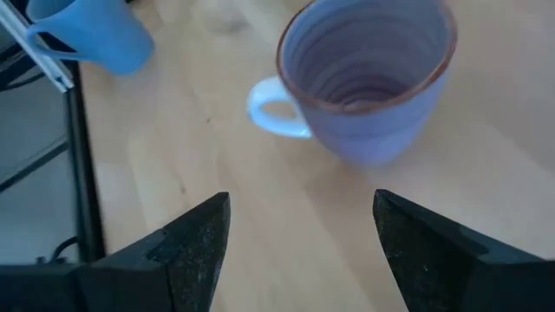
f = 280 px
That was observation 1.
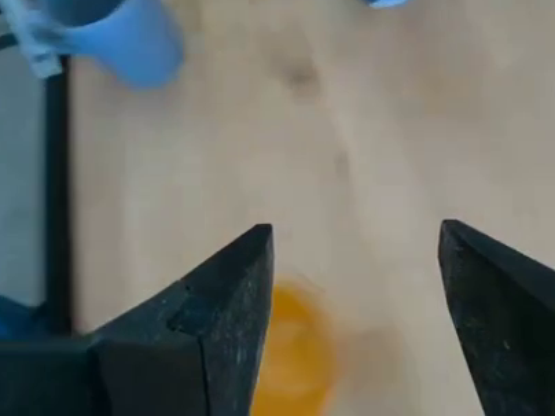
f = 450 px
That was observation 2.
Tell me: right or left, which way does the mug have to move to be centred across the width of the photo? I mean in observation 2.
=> right
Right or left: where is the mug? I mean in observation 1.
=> right
